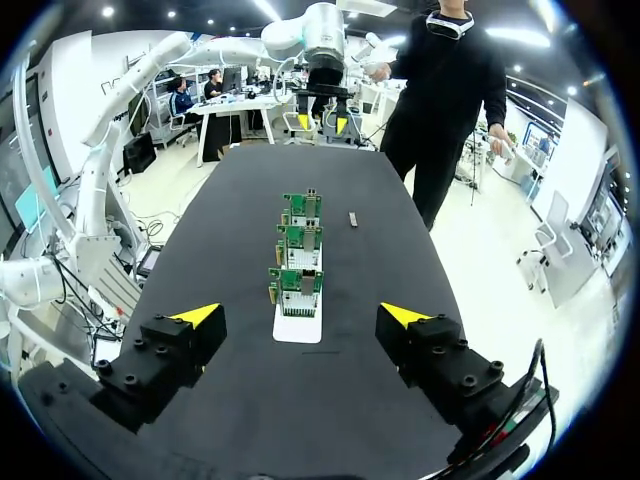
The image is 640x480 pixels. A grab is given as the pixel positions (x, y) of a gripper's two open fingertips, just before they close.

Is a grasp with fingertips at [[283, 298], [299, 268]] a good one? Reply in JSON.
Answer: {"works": true}

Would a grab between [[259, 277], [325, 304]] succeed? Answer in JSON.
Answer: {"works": false, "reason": "slips"}

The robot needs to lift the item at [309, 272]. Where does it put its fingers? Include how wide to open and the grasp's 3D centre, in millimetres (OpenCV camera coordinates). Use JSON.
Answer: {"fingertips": [[262, 278], [329, 288]], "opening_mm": 82, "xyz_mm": [-16, 60, 249]}

